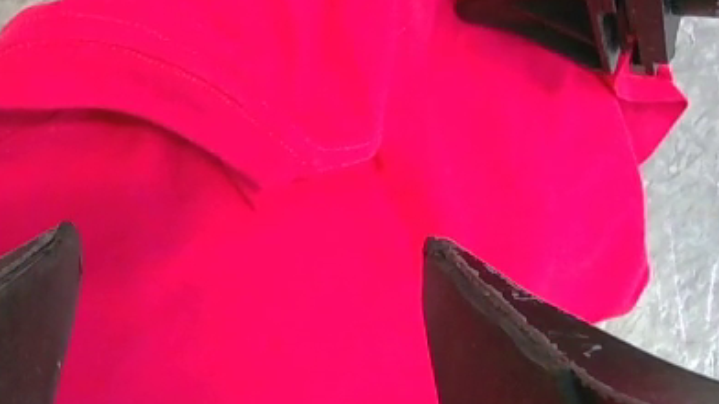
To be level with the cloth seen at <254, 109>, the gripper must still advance 9.8 centimetres.
